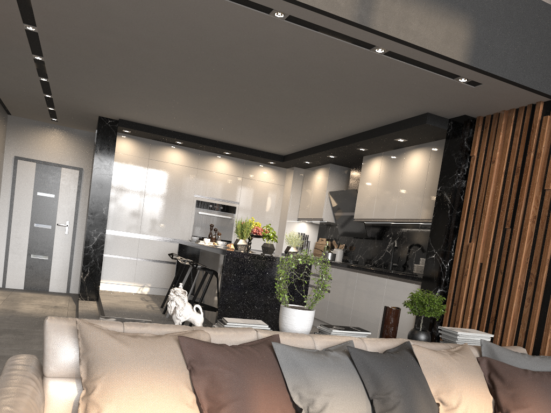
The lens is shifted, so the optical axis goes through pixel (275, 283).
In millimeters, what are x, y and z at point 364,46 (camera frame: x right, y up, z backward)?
(591, 1580, -3142)

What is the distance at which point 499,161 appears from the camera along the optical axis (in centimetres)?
396

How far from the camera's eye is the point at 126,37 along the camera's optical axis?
11.6 ft

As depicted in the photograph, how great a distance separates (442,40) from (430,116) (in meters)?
1.27

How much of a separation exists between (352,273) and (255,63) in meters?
2.77

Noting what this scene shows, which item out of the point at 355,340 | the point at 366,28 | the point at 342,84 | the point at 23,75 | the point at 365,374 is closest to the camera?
the point at 365,374

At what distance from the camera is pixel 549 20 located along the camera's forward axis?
3397mm

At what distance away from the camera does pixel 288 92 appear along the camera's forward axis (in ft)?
14.1

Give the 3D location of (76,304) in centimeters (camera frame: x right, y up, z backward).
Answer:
(-290, -31, -685)

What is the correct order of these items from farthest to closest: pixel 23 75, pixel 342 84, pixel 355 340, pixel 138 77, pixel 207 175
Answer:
1. pixel 207 175
2. pixel 23 75
3. pixel 138 77
4. pixel 342 84
5. pixel 355 340

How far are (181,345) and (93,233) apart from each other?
5.07 metres

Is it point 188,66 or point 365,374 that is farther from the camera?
point 188,66

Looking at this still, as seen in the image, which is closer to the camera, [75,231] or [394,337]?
[394,337]

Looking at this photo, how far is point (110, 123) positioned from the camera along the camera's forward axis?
6411mm

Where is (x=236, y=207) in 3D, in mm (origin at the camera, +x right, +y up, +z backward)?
(-628, 1221, -7580)

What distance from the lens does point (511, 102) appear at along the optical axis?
375 cm

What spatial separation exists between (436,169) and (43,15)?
365 cm

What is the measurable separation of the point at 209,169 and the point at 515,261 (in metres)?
4.92

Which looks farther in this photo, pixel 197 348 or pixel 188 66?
pixel 188 66

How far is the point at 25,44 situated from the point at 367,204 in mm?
3899

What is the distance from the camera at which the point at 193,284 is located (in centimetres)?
520

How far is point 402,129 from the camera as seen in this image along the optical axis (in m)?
4.60

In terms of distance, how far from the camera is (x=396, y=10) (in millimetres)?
2915
